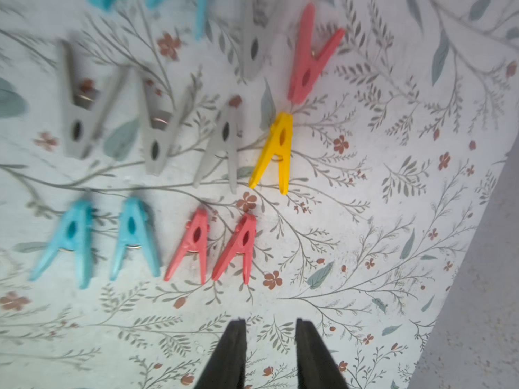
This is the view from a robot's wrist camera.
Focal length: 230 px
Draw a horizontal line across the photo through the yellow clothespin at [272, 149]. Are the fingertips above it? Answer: No.
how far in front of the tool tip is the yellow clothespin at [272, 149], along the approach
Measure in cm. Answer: 10.1 cm or so.
